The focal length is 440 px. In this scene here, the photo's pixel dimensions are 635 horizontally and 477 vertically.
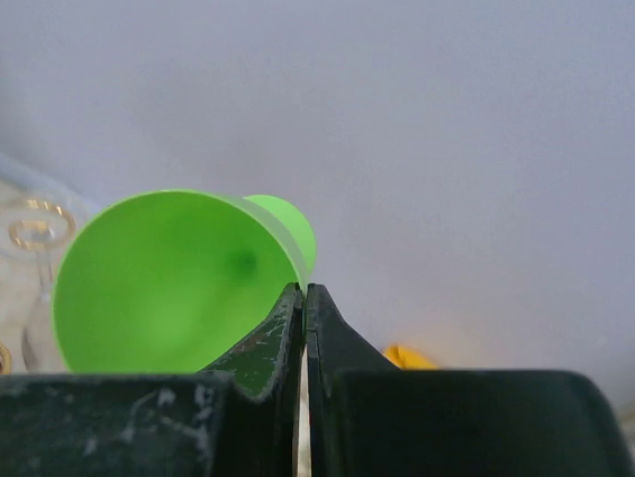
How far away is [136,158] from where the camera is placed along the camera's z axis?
0.571 meters

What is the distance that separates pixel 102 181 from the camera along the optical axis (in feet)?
2.028

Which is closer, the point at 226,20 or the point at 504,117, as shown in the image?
the point at 504,117

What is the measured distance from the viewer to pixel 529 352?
0.552 m

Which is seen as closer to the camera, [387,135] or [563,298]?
[387,135]

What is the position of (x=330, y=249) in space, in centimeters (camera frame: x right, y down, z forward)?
(1.7, 1.3, 55.6)

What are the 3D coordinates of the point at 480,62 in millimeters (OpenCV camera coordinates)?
(140, -151, 374)

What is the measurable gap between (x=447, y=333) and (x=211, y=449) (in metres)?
0.585

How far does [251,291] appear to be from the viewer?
0.659 feet

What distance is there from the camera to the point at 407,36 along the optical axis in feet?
1.249

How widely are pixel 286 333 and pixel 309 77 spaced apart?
0.376 meters

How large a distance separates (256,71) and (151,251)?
13.00 inches

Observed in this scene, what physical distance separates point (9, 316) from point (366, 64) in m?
0.497

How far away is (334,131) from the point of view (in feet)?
1.499

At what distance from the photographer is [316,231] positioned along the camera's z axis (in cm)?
54.6

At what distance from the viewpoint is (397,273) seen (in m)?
0.545

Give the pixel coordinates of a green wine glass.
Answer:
[172, 287]

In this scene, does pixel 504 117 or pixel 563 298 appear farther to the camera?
pixel 563 298
